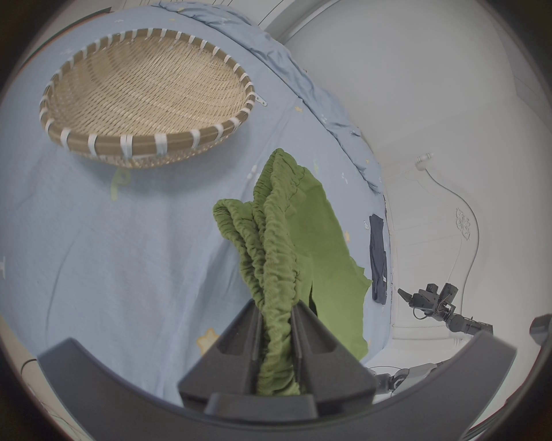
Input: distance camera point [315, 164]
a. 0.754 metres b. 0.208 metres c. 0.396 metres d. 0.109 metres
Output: c
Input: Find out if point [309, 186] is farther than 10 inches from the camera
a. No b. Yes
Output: a
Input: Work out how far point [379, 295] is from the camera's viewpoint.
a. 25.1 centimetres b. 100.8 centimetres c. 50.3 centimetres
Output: c
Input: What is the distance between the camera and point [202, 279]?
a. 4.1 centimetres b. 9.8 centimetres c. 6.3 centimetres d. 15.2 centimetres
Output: d
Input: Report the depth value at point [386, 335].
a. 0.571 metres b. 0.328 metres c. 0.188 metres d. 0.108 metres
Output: a
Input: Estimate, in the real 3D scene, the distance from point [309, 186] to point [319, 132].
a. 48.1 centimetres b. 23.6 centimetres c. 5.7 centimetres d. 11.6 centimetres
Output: a
